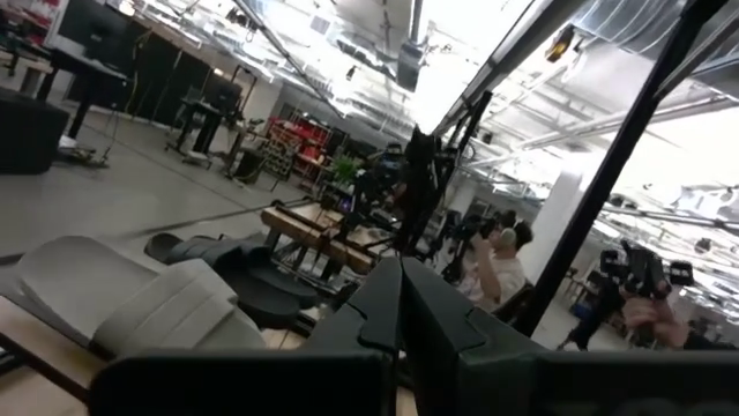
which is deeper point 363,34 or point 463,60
Point 363,34.
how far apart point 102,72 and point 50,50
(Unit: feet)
1.6 ft.
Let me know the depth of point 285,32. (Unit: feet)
17.6 ft.
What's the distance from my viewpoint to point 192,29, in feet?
16.9 ft.
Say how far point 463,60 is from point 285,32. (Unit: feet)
8.6 ft.
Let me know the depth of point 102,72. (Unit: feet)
12.3 ft.
